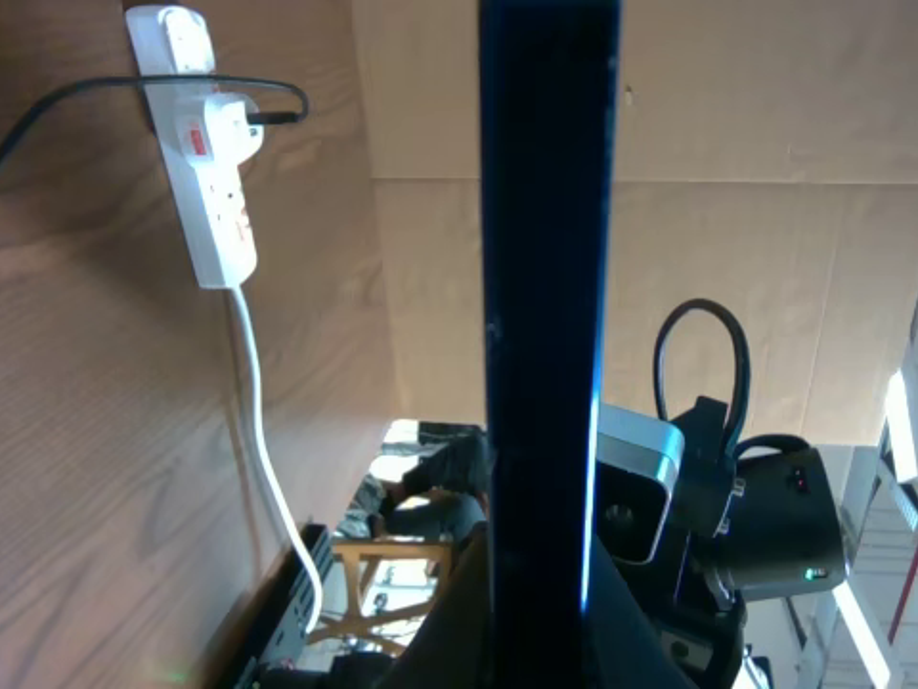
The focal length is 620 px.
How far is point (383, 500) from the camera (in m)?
2.175
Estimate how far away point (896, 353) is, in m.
0.906
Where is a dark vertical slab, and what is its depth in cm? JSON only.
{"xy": [546, 288], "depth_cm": 5.5}
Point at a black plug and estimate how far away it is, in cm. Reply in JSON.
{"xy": [276, 119], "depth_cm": 47.7}
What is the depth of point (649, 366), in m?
0.971
